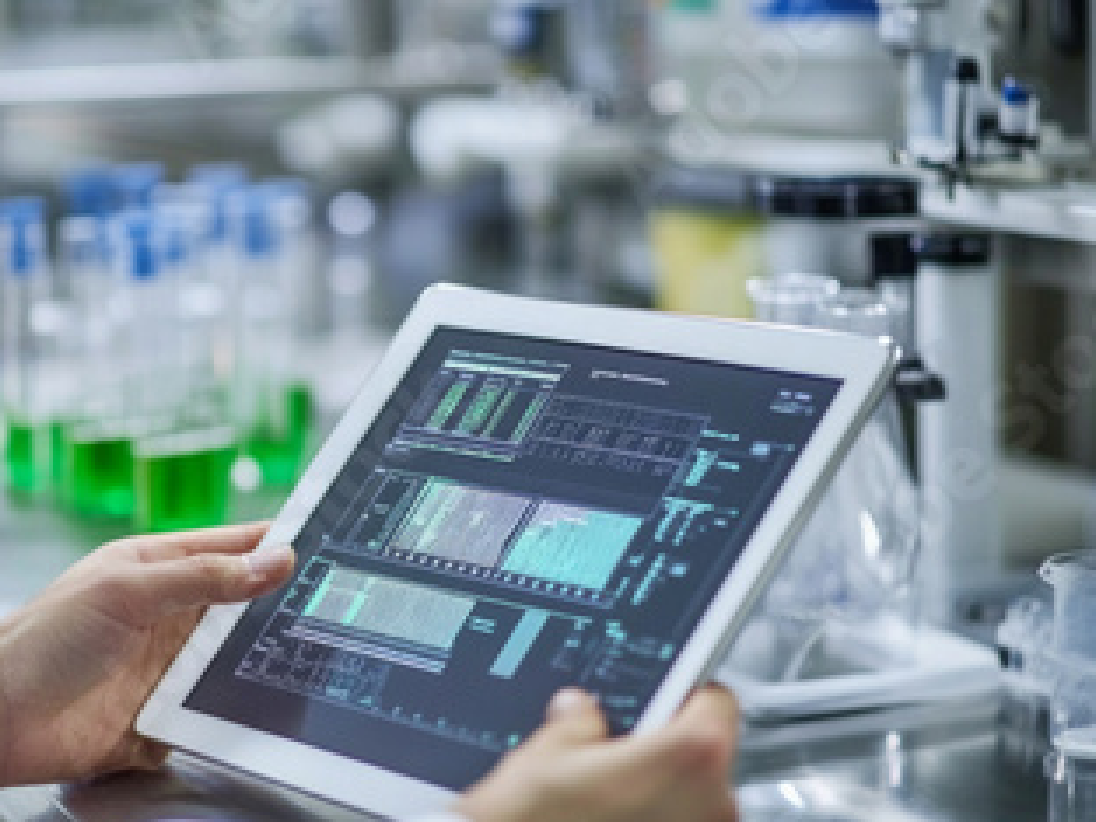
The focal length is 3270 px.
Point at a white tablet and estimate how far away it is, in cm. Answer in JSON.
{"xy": [516, 540], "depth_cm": 101.1}
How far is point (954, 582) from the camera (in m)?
1.288
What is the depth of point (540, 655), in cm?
97.2
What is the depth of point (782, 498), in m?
0.959
